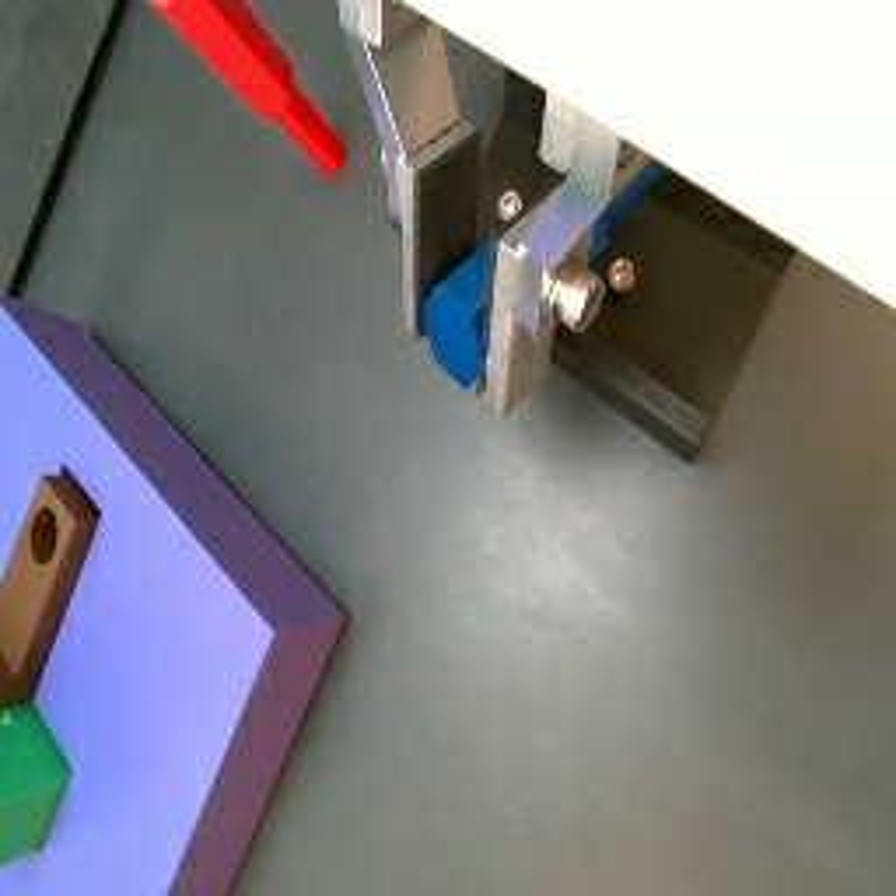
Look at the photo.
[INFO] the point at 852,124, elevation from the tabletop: 15.5cm
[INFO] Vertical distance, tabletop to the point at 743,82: 15.4cm
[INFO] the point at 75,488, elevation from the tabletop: 5.4cm
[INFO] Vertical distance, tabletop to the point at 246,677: 5.3cm
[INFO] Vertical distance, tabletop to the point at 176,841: 5.4cm
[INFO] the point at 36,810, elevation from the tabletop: 6.3cm
